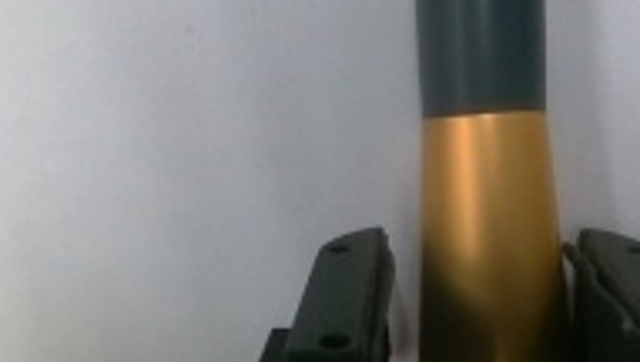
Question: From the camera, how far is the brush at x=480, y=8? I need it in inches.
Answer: 3.2in

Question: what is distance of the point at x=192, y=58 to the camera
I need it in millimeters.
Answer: 118mm

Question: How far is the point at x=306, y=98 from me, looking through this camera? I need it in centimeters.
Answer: 11.4cm

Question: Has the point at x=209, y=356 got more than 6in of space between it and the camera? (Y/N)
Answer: N

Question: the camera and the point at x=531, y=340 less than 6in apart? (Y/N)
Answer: Y

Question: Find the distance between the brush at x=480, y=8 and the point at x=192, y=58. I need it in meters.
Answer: 0.052m

